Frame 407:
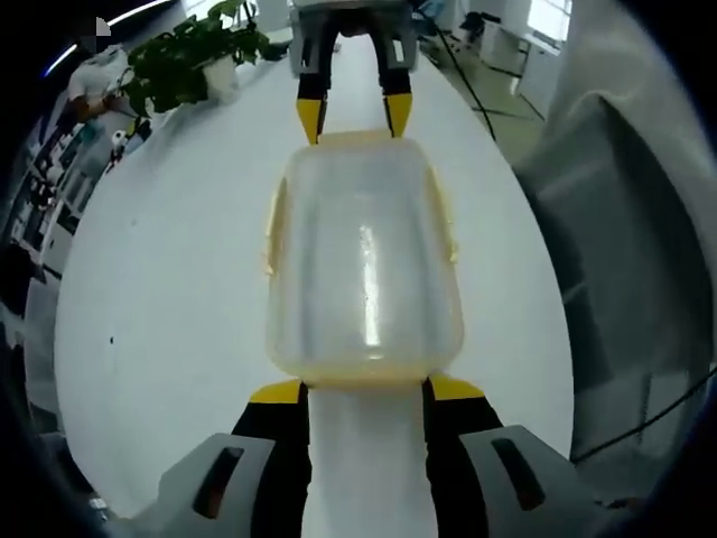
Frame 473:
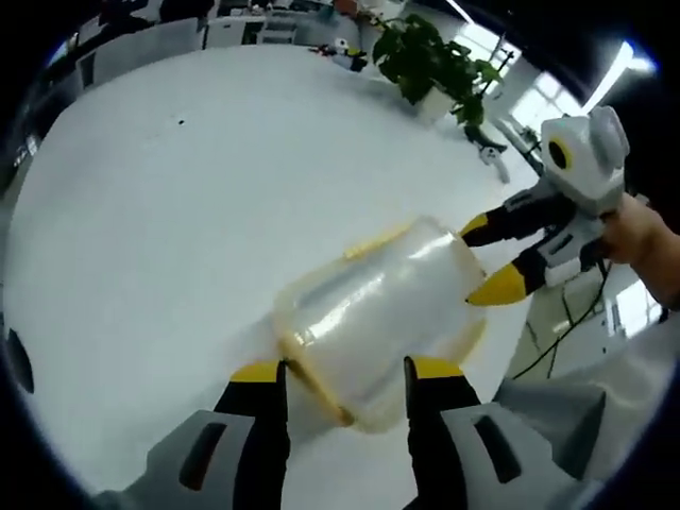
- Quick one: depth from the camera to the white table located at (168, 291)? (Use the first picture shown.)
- Estimated at 8.3 in.
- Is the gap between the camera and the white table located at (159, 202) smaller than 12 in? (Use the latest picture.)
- Yes
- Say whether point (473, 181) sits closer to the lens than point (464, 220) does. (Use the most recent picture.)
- No
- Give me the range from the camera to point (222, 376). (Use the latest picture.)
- Roughly 5.6 in from the viewpoint.
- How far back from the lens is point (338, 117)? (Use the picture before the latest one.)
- The depth is 11.9 in.
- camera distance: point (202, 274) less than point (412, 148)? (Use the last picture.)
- Yes
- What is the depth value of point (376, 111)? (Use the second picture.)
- Somewhere near 17.3 in.
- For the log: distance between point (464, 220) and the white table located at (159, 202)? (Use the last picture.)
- The distance is about 17.6 in.
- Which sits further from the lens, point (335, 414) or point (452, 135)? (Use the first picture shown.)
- point (452, 135)
